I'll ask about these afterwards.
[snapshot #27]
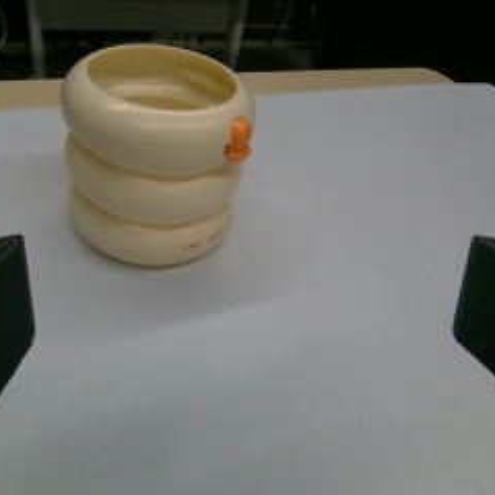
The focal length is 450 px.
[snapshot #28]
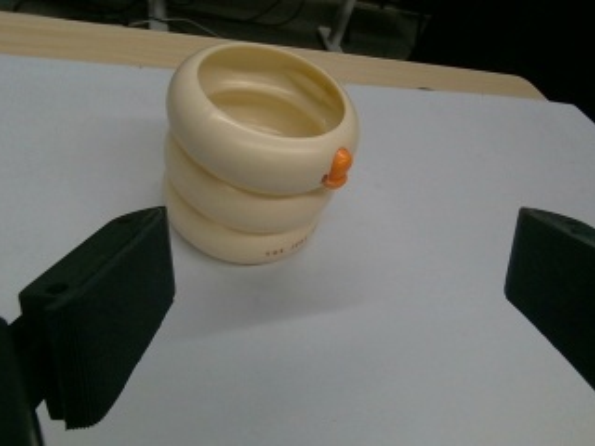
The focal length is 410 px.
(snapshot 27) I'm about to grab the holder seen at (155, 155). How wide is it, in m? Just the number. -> 0.096
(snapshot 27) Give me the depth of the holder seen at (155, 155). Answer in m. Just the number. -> 0.211
